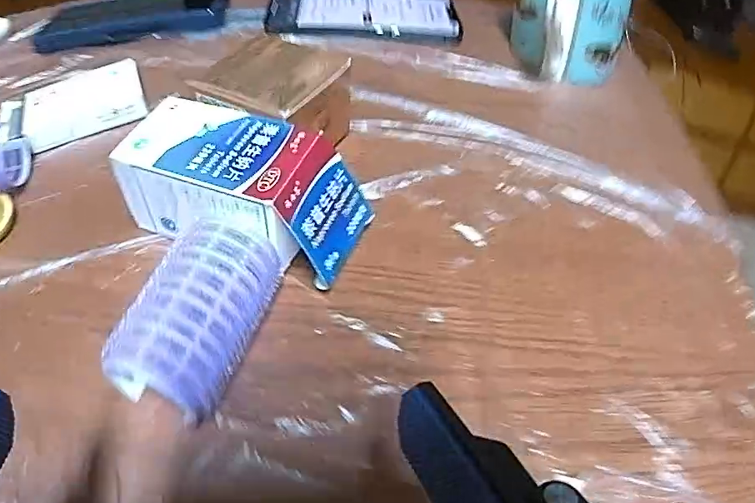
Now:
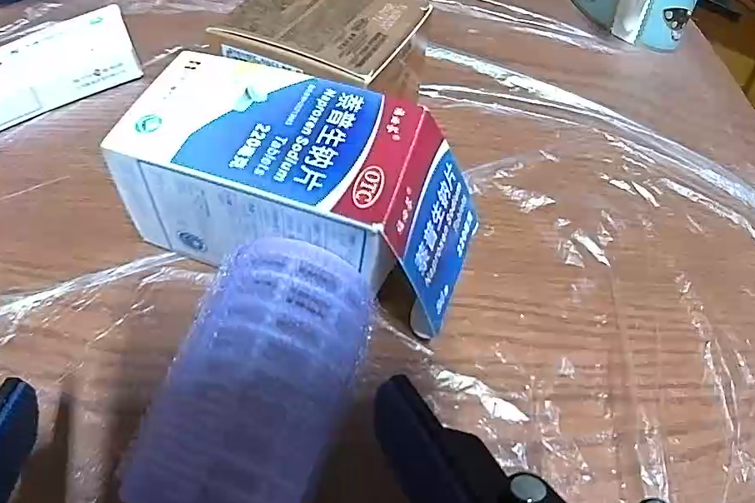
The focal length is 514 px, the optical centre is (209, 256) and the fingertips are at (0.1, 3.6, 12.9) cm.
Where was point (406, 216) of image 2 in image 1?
[294, 198]
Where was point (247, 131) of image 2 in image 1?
[200, 148]
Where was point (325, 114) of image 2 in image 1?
[251, 137]
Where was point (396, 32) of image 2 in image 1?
[314, 83]
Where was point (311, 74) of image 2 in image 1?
[249, 112]
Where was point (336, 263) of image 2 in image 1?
[250, 228]
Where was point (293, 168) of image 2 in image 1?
[224, 169]
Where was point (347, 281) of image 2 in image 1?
[257, 240]
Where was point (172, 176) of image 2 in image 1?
[152, 176]
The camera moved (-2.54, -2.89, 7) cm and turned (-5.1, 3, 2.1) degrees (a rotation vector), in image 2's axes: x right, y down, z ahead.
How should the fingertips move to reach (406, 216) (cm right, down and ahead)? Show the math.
In image 1: (294, 198)
Lens distortion: small
Without the rotation = (294, 198) rotated by (5.1, -3, -2.1) degrees = (265, 149)
Parallax in x = 265 - 406 = -141 px
Pixels from centre = 265 - 209 = 56 px
Depth = (focal length * move right - pixels from centre * move ahead) / parallax = (514 * (-2.54) - 56 * 7) / (-141) = (-1305.56 - 392) / (-141) = -1697.56 / (-141) = 12.0 cm
Right of the camera: about 4.9 cm
Down from the camera: about -1.0 cm
Offset = (right, down, depth) - fingertips = (4.9, -1.0, 12.0) - (0.1, 3.6, 12.9) = (4.8, -4.6, -0.9) cm
If I closed now, would that point be between the fingertips? no
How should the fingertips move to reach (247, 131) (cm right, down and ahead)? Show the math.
In image 1: (200, 148)
Lens distortion: small
Without the rotation = (200, 148) rotated by (5.1, -3, -2.1) degrees = (168, 100)
Parallax in x = 168 - 247 = -79 px
Pixels from centre = 168 - 209 = -41 px
Depth = (focal length * move right - pixels from centre * move ahead) / parallax = (514 * (-2.54) - (-41) * 7) / (-79) = (-1305.56 - (-287)) / (-79) = -1018.56 / (-79) = 12.9 cm
Right of the camera = (x - centre x) * depth / focal length = (247 - 209) * 12.9 / 514 = 1.0 cm
Down from the camera = (y - centre y) * depth / focal length = (131 - 256) * 12.9 / 514 = -3.1 cm
Offset = (right, down, depth) - fingertips = (1.0, -3.1, 12.9) - (0.1, 3.6, 12.9) = (0.9, -6.7, 0.0) cm
If I closed now, would that point be between the fingertips? no
